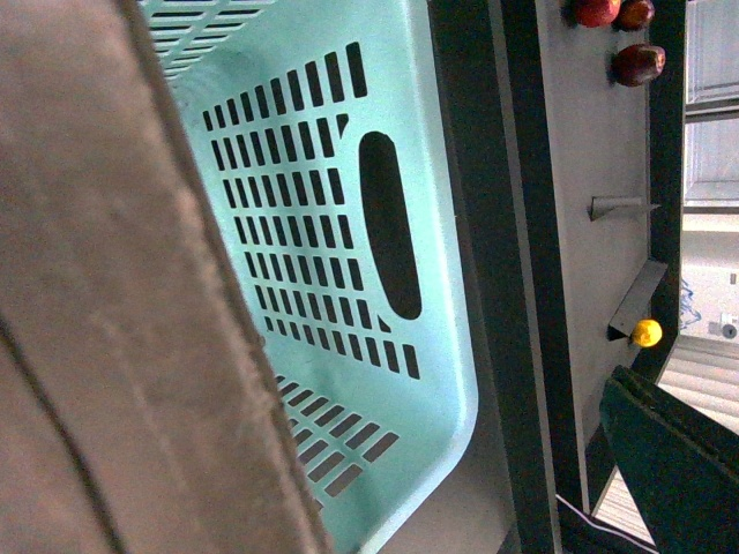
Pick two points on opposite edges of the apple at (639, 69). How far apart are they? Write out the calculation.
Physical span ≈ 7.4 cm
Opposite edges: (639, 44), (639, 84)
Span in the image = 84 − 44 = 40 px
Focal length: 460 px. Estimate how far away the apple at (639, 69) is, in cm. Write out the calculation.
Distance = focal length × physical span ÷ span in the image = 460 × 7.4 ÷ 40 = 85.1 cm
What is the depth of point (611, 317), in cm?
109.4
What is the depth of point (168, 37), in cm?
20.8
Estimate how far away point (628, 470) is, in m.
0.09
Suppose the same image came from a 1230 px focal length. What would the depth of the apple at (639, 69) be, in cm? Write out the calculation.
Distance = focal length × physical span ÷ span in the image = 1230 × 7.4 ÷ 40 = 227.6 cm
